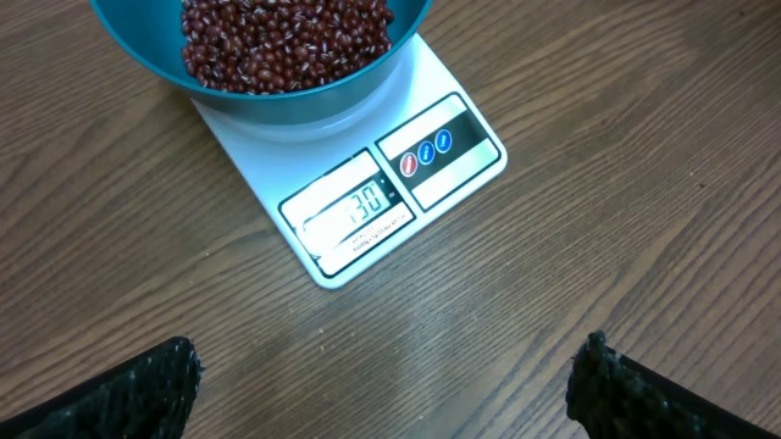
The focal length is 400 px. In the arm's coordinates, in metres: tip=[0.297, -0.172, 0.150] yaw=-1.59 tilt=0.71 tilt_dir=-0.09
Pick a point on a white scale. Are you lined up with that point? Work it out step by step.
White scale: pixel (356, 176)
Going straight down, the gripper lands at: (374, 338)
Gap right in the picture: about -0.014 m
Gap up in the picture: about 0.099 m
Picture right, in the arm's axes = (cos(yaw), sin(yaw)) = (cos(-1.59), sin(-1.59)) = (-0.019, -1.000)
Picture up, in the arm's axes = (-sin(yaw), cos(yaw)) = (1.000, -0.019)
Move = gap right * picture right + gap up * picture up = -0.014 * (-0.019, -1.000) + 0.099 * (1.000, -0.019) = (0.099, 0.012) m
Goal = tip + move = (0.297, -0.172) + (0.099, 0.012) = (0.396, -0.160) m
Length of the move = sqrt(0.099^2 + 0.012^2) = 0.100 m
Lined up (within 0.02 m)? 0.100 >= 0.02, so no
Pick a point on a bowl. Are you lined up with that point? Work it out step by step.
Bowl: pixel (142, 22)
Going straight down, the gripper lands at: (374, 338)
Gap right in the picture: about -0.125 m
Gap up in the picture: about 0.158 m
Picture right, in the arm's axes = (cos(yaw), sin(yaw)) = (cos(-1.59), sin(-1.59)) = (-0.019, -1.000)
Picture up, in the arm's axes = (-sin(yaw), cos(yaw)) = (1.000, -0.019)
Move = gap right * picture right + gap up * picture up = -0.125 * (-0.019, -1.000) + 0.158 * (1.000, -0.019) = (0.160, 0.122) m
Goal = tip + move = (0.297, -0.172) + (0.160, 0.122) = (0.457, -0.050) m
Length of the move = sqrt(0.160^2 + 0.122^2) = 0.201 m
Lined up (within 0.02 m)? 0.201 >= 0.02, so no
